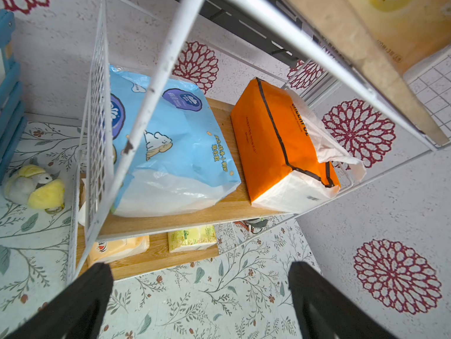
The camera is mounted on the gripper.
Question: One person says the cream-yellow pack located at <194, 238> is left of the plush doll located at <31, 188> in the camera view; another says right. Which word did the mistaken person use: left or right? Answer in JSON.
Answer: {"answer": "left"}

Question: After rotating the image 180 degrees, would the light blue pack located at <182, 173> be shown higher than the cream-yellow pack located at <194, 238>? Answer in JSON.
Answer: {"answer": "no"}

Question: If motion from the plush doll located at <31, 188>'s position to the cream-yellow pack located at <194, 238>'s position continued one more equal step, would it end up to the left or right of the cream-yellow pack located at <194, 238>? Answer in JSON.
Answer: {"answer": "right"}

